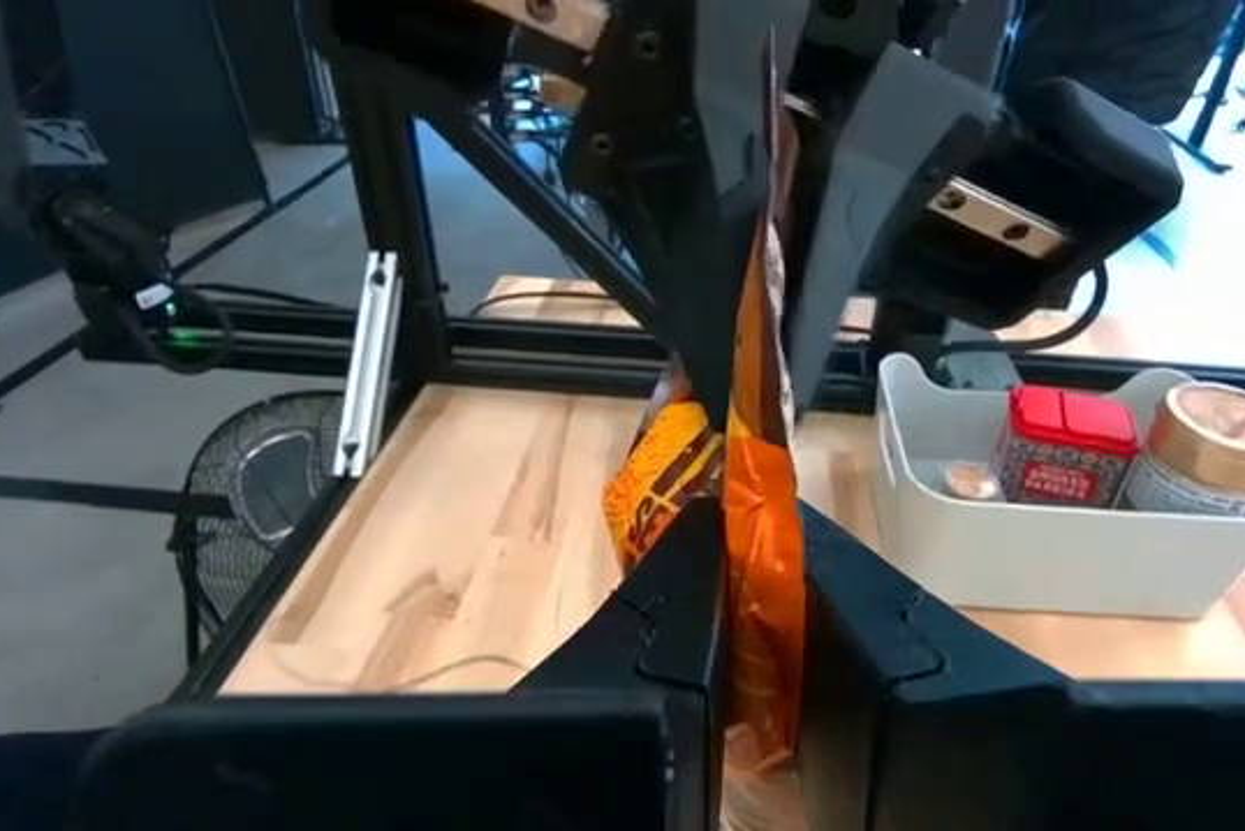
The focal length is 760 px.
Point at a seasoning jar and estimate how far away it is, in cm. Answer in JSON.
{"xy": [1225, 440], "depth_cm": 34.9}
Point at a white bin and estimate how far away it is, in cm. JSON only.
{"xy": [1019, 556], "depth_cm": 37.5}
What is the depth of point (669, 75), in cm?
13.8
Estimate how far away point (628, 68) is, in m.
0.137
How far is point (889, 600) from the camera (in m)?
0.075
